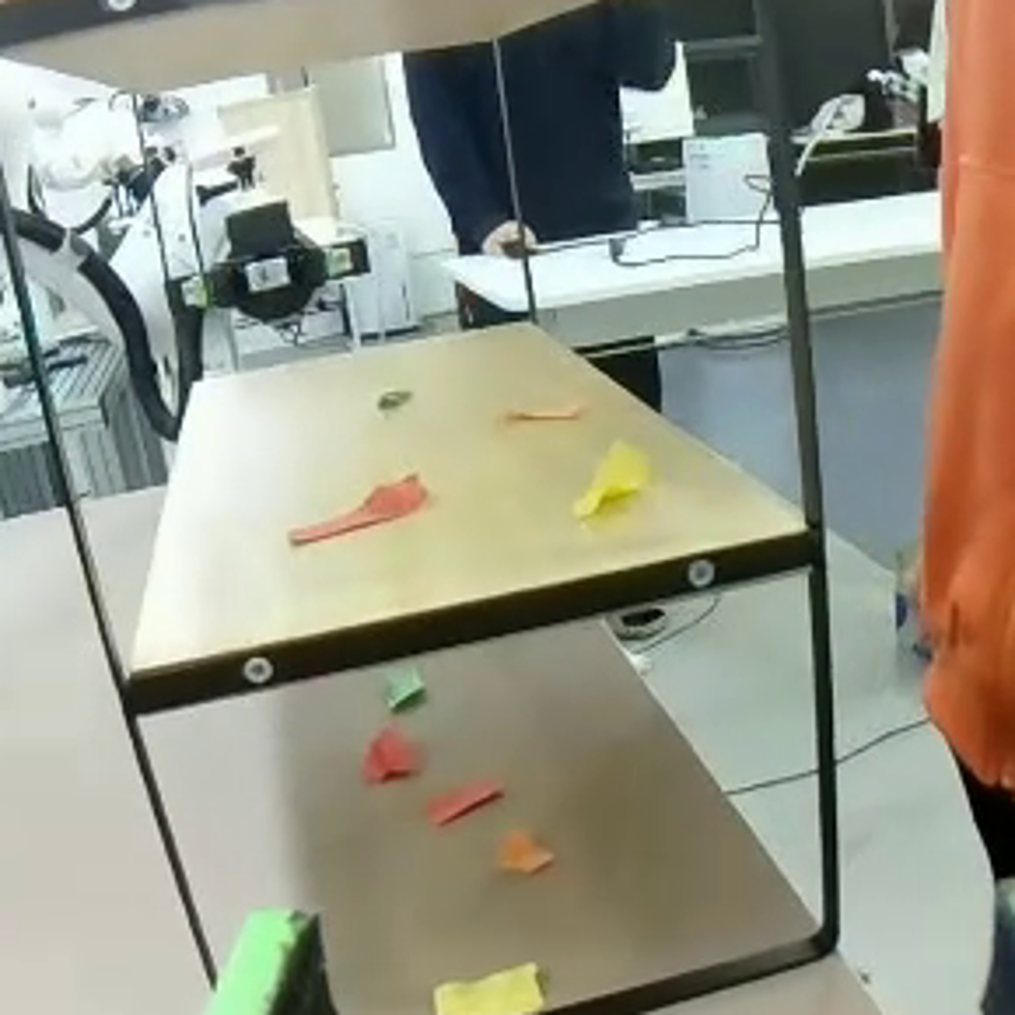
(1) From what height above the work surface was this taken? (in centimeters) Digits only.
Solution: 29.5
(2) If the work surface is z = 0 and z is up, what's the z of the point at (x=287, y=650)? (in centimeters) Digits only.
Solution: 15.9
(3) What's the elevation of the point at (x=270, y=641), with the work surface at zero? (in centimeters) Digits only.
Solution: 16.2
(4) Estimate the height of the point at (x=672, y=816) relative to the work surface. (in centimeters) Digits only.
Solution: 0.0
